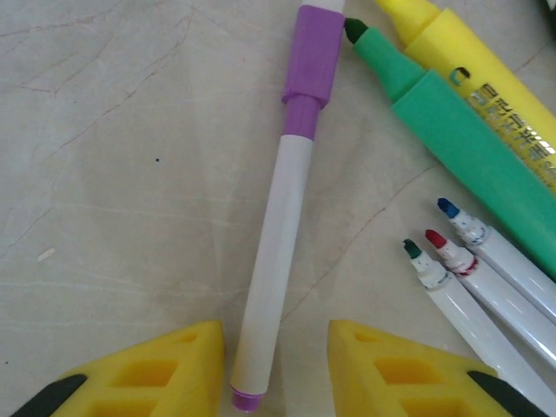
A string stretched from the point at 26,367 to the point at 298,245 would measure 8.0 cm.
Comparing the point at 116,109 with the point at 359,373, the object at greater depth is the point at 116,109.
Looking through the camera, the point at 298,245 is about 9.8 cm away.
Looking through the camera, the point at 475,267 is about 9.6 cm away.
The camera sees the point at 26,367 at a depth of 8.9 cm.
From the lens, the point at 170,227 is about 9.4 cm away.
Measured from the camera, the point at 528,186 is 9.2 cm away.
